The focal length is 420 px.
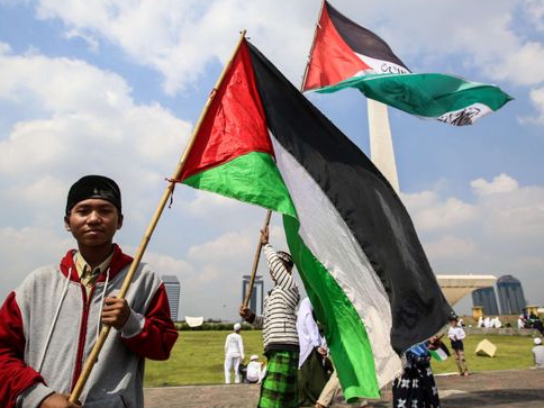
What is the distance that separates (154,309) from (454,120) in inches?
197

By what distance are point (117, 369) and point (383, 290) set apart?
232 cm

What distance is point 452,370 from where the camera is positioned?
54.3 ft

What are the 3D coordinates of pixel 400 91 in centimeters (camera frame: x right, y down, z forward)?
(179, -156, 561)

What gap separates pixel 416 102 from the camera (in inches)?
222

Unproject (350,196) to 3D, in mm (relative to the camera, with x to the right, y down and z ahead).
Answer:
(764, -84, 4018)

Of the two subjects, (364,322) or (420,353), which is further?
(420,353)

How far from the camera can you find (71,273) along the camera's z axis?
2.37 m

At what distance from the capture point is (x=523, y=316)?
35.5 m

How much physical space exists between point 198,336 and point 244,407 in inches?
841

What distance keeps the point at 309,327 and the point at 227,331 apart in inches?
1031

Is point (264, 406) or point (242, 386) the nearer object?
point (264, 406)

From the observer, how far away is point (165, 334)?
2410 mm

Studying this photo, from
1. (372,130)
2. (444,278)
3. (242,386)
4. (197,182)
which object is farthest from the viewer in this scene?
(444,278)

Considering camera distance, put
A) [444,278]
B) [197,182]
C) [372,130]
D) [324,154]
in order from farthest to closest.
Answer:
[444,278] > [372,130] > [324,154] > [197,182]

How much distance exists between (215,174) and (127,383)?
5.81 ft

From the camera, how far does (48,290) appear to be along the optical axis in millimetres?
2310

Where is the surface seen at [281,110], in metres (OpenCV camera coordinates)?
(0.11, -0.94, 4.16)

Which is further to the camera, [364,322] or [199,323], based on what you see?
[199,323]

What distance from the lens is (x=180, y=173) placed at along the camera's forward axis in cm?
325

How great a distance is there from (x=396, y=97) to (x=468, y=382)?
1019 centimetres

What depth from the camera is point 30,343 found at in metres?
2.23

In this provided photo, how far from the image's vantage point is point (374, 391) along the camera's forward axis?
323 cm
